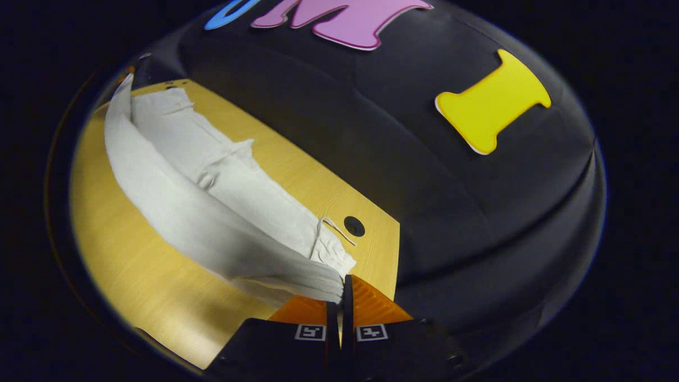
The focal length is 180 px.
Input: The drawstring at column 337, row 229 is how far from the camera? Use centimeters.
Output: 32.9 cm
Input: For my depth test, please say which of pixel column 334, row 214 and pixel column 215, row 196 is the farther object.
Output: pixel column 334, row 214
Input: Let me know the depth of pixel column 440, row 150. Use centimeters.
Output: 33.2 cm
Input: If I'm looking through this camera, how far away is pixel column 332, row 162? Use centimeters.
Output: 45.6 cm
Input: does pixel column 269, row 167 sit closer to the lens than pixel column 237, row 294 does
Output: no
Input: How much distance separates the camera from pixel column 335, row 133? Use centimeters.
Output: 40.1 cm
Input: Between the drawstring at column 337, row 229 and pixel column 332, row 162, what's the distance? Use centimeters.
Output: 20.9 cm
